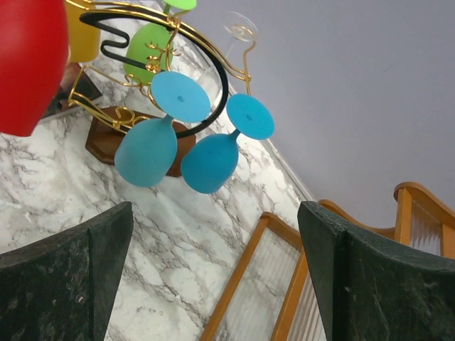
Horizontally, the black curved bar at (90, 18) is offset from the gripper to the left.
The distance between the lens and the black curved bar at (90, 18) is 34.0cm.
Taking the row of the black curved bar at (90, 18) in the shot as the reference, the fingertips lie below it.
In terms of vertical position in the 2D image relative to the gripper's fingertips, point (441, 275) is further down.
